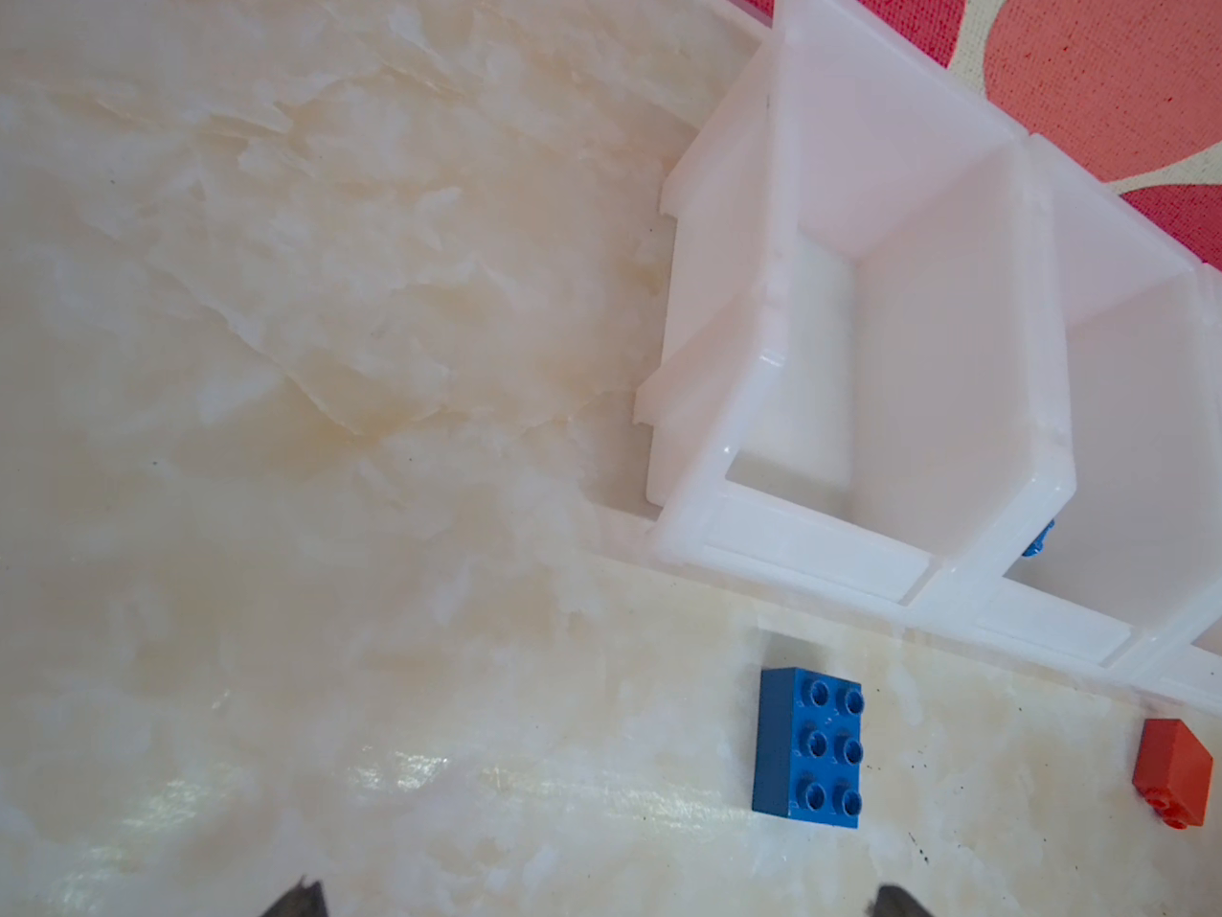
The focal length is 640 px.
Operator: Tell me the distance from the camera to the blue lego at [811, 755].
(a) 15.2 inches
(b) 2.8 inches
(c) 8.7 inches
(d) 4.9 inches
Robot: (c) 8.7 inches
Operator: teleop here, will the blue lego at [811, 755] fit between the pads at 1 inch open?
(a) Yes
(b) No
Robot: (b) No
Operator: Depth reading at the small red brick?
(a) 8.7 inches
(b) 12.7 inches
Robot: (b) 12.7 inches
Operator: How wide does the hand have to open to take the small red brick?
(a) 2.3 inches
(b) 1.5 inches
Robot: (b) 1.5 inches
